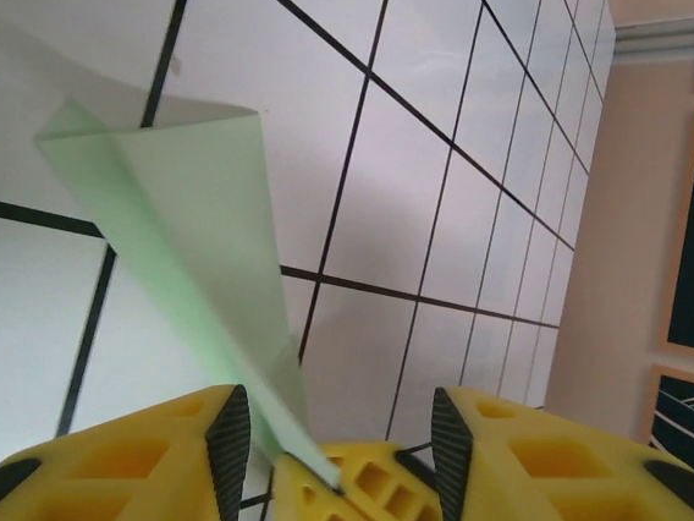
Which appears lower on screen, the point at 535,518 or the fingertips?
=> The point at 535,518
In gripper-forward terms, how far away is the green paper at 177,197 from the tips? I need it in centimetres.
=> 7.9 centimeters
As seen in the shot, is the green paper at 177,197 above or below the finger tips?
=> Above
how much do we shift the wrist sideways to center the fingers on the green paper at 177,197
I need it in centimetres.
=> Left 5.3 centimeters
